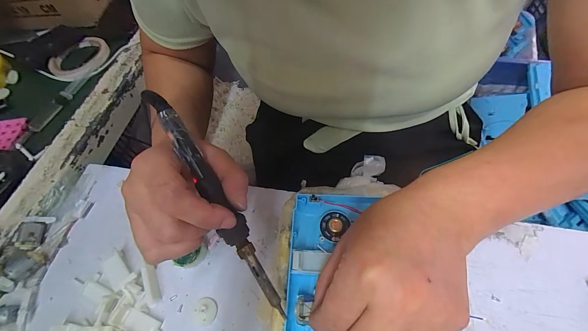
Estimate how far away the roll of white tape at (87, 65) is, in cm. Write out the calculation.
Edges: (52, 75), (107, 43)
True size ≈ 10.8 cm
Size in the image = √((107 - 52)² + (75 - 43)²) = 64 px
Focal length ≈ 270 px
Depth = focal length · true size / size in the image = 270 · 10.8 / 64 = 45.6 cm
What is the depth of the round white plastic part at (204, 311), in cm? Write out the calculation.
Edges: (205, 296), (205, 325)
True size ≈ 2.7 cm
Size in the image = 325 - 296 = 29 px
Depth = focal length · true size / size in the image = 270 · 2.7 / 29 = 25.1 cm
